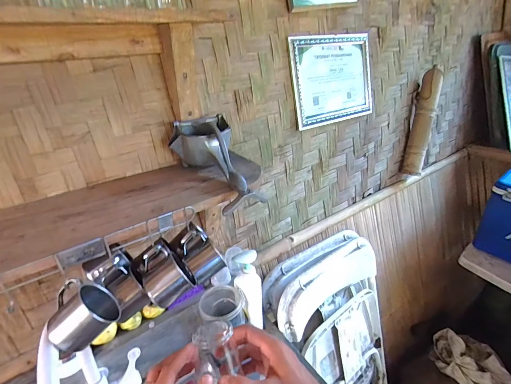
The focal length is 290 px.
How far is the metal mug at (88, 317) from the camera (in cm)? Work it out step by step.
Endpoints: (53, 345), (110, 291)
Real span ≈ 10.9 cm
Apparent span = √((110 - 53)² + (345 - 291)²) = 79 px
Depth = focal length · real span / apparent span = 290 · 10.9 / 79 = 40.0 cm
